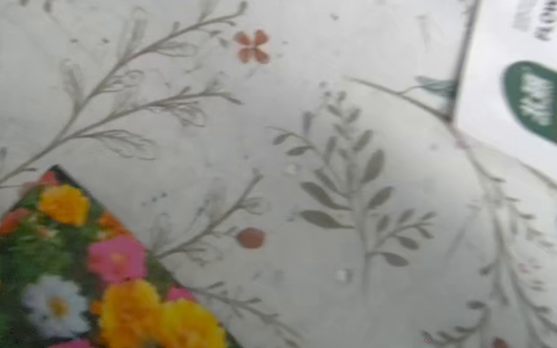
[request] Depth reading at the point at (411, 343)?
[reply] The depth is 13.0 cm.
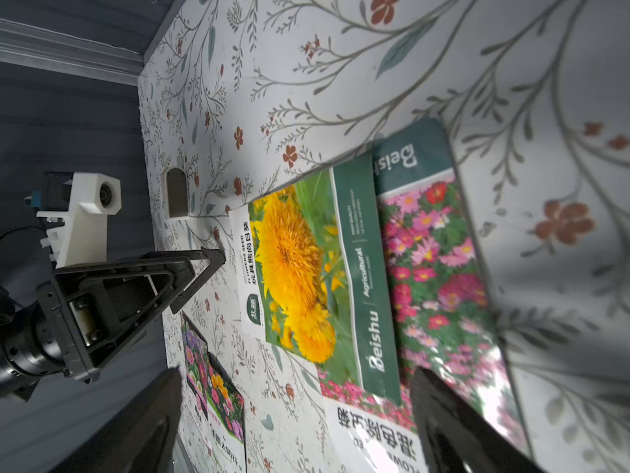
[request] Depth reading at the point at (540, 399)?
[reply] The depth is 9.5 cm.
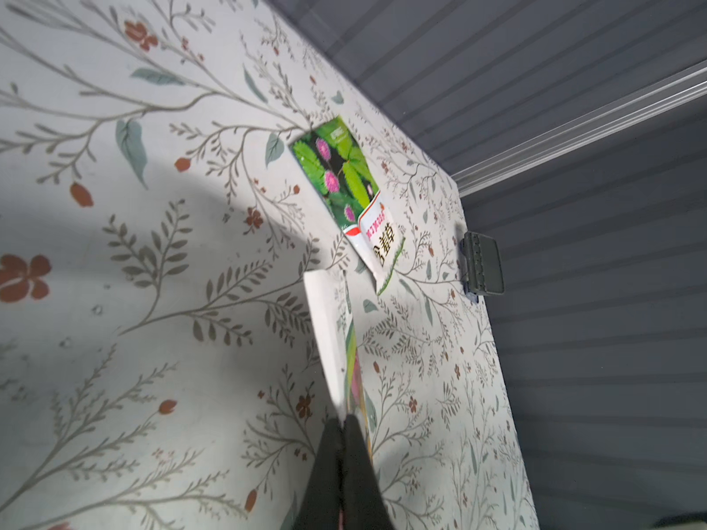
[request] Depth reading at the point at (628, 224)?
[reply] The depth is 51.9 cm.
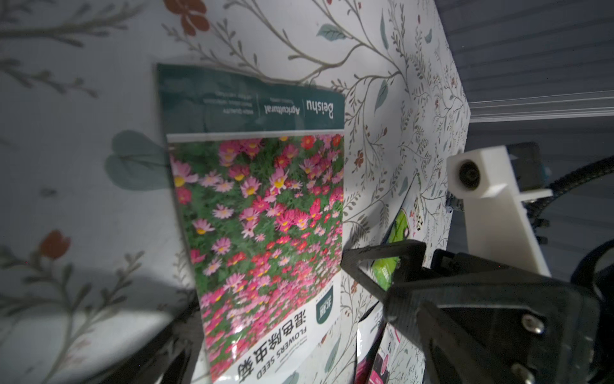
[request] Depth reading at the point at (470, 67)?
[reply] The depth is 43.2 cm.
